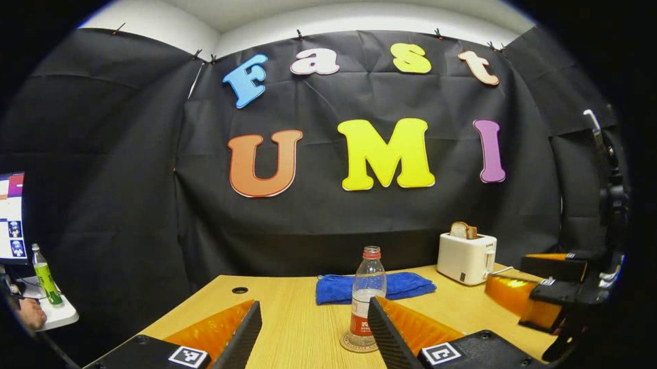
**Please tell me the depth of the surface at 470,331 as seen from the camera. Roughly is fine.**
About 26 centimetres.

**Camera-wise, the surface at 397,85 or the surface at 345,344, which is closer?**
The surface at 345,344.

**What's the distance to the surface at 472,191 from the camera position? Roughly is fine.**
About 71 centimetres.

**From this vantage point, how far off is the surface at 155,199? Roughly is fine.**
About 63 centimetres.

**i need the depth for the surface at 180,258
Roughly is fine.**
About 67 centimetres.

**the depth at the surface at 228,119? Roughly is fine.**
About 84 centimetres.

